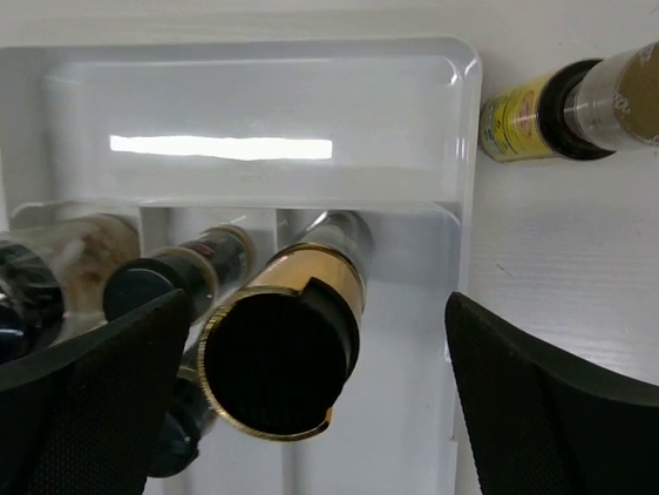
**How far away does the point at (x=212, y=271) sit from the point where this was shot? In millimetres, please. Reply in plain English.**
The camera is 225 mm from the point at (x=212, y=271).

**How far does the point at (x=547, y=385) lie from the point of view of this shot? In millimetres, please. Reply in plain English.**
The point at (x=547, y=385) sits about 77 mm away.

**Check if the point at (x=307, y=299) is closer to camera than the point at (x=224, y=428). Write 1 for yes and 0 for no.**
1

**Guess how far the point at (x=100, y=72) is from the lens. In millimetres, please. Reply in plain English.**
Somewhere near 284 mm.

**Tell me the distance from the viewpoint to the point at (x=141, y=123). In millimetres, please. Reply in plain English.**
The depth is 287 mm.

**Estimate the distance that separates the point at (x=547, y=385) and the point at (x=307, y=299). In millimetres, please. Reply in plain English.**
Close to 63 mm.

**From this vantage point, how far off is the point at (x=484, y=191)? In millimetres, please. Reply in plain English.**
Depth: 274 mm.

